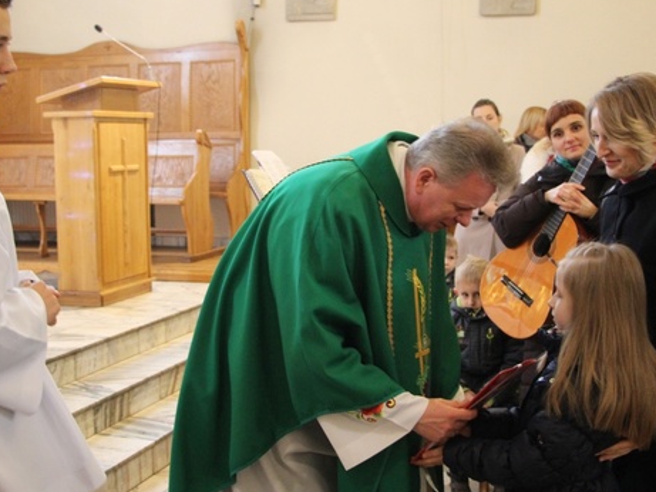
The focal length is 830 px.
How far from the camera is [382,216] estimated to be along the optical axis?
190cm

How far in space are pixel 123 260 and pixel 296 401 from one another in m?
3.78

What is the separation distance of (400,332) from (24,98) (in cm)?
778

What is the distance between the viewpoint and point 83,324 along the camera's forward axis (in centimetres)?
461

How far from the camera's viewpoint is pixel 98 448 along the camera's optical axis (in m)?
3.67

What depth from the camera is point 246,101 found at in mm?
8114

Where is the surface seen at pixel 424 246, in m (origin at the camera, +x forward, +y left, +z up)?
(2.03, -0.24, 0.00)

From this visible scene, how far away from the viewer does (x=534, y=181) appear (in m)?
3.31

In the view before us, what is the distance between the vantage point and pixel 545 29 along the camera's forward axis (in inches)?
291

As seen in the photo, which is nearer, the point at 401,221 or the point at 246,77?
the point at 401,221

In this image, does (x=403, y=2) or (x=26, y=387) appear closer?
(x=26, y=387)

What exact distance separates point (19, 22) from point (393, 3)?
13.1 feet

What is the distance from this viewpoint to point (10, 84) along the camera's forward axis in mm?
8772

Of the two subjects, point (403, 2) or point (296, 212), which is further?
point (403, 2)

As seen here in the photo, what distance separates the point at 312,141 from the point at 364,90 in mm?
722

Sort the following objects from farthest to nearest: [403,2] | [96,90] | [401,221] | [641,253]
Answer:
1. [403,2]
2. [96,90]
3. [641,253]
4. [401,221]

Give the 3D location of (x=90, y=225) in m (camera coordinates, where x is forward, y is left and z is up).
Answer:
(4.94, 1.41, 0.12)

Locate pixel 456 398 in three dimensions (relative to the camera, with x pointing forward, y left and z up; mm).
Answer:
(2164, -331, -395)

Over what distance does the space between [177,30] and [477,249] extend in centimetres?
510

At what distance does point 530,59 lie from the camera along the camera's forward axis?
24.4 ft

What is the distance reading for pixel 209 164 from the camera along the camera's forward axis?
7728 mm

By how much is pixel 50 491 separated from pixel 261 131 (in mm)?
6842

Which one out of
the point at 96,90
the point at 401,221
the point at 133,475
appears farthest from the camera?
the point at 96,90
